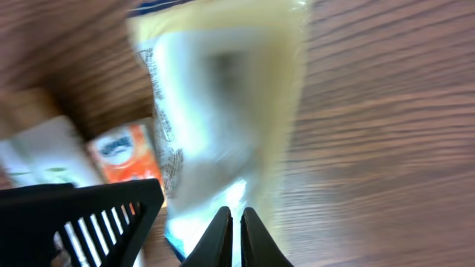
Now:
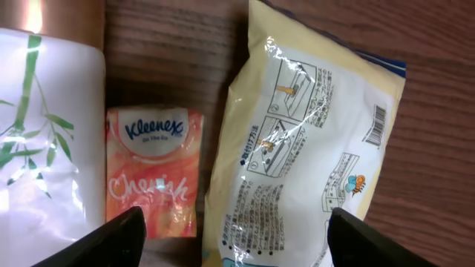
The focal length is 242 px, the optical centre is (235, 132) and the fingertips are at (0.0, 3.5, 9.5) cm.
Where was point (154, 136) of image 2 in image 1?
[117, 151]
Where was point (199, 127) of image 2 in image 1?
[141, 134]
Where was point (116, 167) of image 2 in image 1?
[108, 176]
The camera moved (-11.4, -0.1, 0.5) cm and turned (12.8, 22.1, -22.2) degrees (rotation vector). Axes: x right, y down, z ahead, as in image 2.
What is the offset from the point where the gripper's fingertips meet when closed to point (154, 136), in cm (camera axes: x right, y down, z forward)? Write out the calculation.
Match in image 1: (117, 151)
Lens distortion: small
Corrected for the turn = (117, 151) rotated by (-12.8, -22.1, 22.2) degrees = (-48, 135)
Shift in x = -48 - 154 = -202 px
Pixels from centre = -48 - 235 = -283 px
Depth = (focal length × move right - pixels from centre × move ahead) / shift = (242 × (-11.4) - (-283) × 0.5) / (-202) = (-2758.8 - (-141.5)) / (-202) = -2617.3 / (-202) = 13.0 cm
Right of the camera = (x - centre x) × depth / focal length = (154 - 235) × 13.0 / 242 = -4.4 cm
Down from the camera = (y - centre y) × depth / focal length = (136 - 132) × 13.0 / 242 = 0.2 cm
From the fingertips = (right, down, depth) - fingertips = (-4.4, 0.2, 13.0) - (0.0, 3.5, 9.5) = (-4.4, -3.3, 3.5) cm
Would the fingertips close on that exact spot? no
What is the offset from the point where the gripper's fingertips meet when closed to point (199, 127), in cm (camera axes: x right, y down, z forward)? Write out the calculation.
Match in image 1: (141, 134)
Lens distortion: small
Corrected for the turn = (141, 134) rotated by (-12.8, -22.1, 22.2) degrees = (4, 128)
Shift in x = 4 - 199 = -195 px
Pixels from centre = 4 - 235 = -231 px
Depth = (focal length × move right - pixels from centre × move ahead) / shift = (242 × (-11.4) - (-231) × 0.5) / (-195) = (-2758.8 - (-115.5)) / (-195) = -2643.3 / (-195) = 13.6 cm
Right of the camera = (x - centre x) × depth / focal length = (199 - 235) × 13.6 / 242 = -2.0 cm
Down from the camera = (y - centre y) × depth / focal length = (127 - 132) × 13.6 / 242 = -0.3 cm
From the fingertips = (right, down, depth) - fingertips = (-2.0, -0.3, 13.6) - (0.0, 3.5, 9.5) = (-2.0, -3.8, 4.1) cm
Would the fingertips close on that exact spot? no
